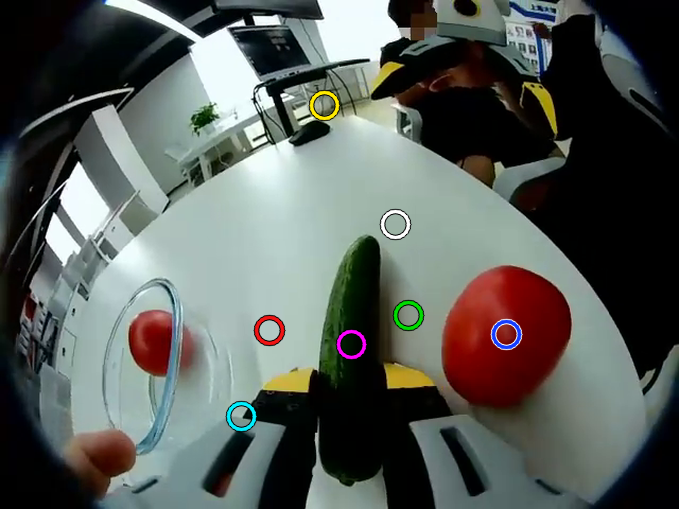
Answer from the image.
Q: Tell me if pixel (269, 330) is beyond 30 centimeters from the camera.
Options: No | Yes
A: No
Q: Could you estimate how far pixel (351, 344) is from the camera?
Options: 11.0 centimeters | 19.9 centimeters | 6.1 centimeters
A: 11.0 centimeters
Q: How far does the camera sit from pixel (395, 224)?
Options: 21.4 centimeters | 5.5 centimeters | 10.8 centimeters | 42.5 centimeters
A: 21.4 centimeters
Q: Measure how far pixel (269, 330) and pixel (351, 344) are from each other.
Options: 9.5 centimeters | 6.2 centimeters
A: 9.5 centimeters
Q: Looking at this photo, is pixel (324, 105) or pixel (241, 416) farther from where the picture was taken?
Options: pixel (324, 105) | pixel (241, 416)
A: pixel (324, 105)
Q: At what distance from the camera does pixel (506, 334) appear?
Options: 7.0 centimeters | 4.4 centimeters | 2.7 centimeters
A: 7.0 centimeters
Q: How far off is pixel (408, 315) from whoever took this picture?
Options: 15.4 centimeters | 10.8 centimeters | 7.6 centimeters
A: 15.4 centimeters
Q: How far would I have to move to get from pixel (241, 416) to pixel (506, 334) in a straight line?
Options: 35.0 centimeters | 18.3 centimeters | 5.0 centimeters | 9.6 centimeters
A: 18.3 centimeters
